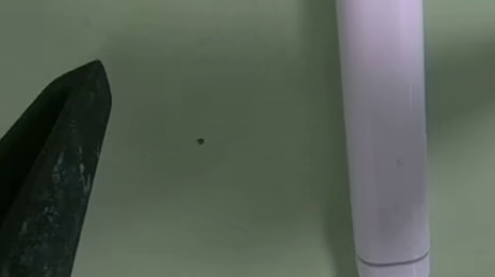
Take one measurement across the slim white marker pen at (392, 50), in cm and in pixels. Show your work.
True size ≈ 1.6 cm
Edges: (339, 52), (423, 49)
Size in the image = √((423 - 339)² + (52 - 49)²) = 84 px
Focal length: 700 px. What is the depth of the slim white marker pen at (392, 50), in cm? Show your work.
Depth = focal length · true size / size in the image = 700 · 1.6 / 84 = 13.3 cm
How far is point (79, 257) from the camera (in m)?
0.161
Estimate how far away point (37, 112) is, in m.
0.103
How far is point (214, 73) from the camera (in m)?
0.143
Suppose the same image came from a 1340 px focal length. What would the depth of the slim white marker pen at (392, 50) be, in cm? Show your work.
Depth = focal length · true size / size in the image = 1340 · 1.6 / 84 = 25.5 cm
